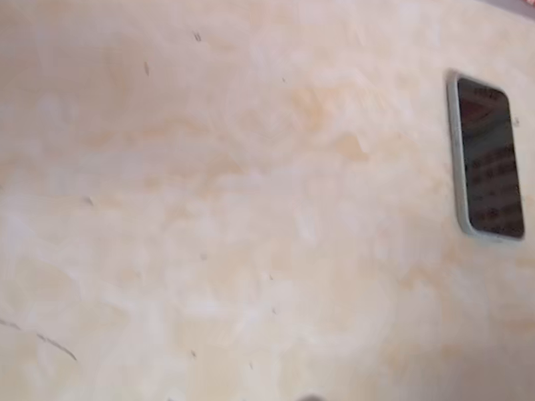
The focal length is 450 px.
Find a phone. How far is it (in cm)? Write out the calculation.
Pixel: (486, 171)
Edges: (477, 81), (492, 236)
Size in the image = √((492 − 477)² + (236 − 81)²) = 156 px
True size ≈ 14.4 cm
Distance = focal length × true size / size in the image = 450 × 14.4 / 156 = 41.5 cm
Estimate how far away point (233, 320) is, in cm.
28.8
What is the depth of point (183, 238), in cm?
28.8
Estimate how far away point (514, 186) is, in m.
0.425
